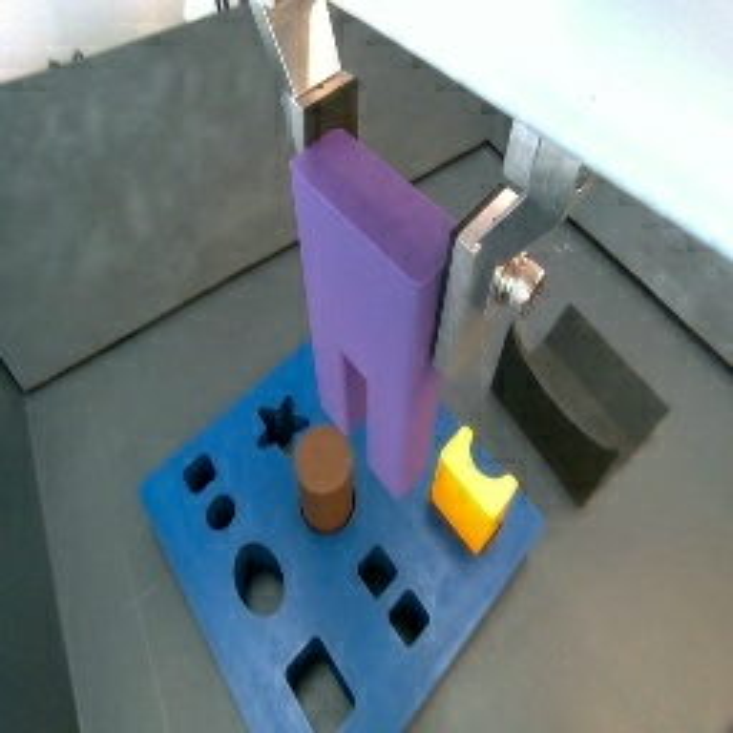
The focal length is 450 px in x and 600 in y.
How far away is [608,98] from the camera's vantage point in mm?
62

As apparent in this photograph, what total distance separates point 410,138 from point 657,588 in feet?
1.551

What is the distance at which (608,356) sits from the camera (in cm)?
44.2

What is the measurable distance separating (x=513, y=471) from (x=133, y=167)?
453 millimetres

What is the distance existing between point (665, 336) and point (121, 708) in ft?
1.924

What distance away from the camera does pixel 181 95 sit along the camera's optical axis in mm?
485

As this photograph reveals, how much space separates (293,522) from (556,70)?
0.312 m

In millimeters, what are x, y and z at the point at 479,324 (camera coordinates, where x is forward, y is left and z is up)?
(130, -35, 10)

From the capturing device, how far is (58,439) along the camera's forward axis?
43.0 centimetres

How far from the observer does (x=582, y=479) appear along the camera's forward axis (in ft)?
1.273

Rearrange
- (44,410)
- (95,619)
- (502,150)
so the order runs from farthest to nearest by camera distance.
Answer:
1. (502,150)
2. (44,410)
3. (95,619)

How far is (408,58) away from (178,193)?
32.4 cm

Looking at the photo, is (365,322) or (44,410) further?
(44,410)

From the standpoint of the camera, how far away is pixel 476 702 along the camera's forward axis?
1.084 feet

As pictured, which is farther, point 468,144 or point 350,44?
point 468,144

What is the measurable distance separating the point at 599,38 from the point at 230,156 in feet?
1.665

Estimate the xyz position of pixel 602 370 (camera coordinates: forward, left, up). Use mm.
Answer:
(445, -244, -1)

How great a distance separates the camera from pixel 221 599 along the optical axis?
31.6cm

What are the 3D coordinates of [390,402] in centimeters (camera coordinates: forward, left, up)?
(15.7, -1.2, -0.9)

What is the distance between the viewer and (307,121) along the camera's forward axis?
13.9cm

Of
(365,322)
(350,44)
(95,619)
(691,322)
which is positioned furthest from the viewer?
(350,44)

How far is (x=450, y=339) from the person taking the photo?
0.127 m

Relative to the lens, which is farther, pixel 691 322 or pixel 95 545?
pixel 691 322
